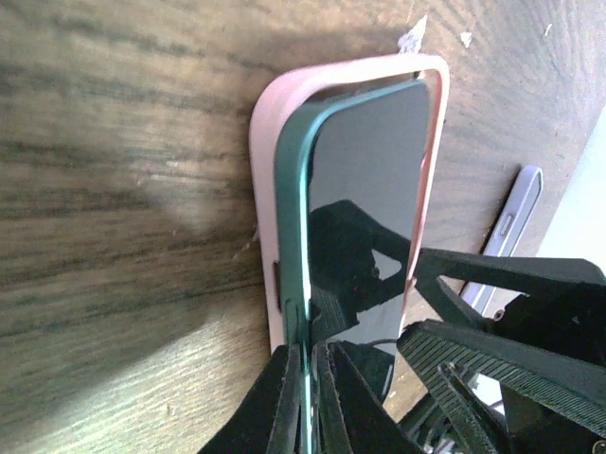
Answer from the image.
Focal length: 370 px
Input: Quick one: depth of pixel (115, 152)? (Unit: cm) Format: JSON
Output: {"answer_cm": 6.4}
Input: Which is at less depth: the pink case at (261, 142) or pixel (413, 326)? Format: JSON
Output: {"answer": "pink case at (261, 142)"}
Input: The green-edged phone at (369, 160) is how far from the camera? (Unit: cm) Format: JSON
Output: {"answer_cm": 9.8}
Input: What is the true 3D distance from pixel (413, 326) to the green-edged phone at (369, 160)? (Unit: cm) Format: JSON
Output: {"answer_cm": 6.1}
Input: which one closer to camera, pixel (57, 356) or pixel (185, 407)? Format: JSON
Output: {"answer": "pixel (57, 356)"}
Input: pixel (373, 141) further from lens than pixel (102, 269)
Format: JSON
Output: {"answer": true}
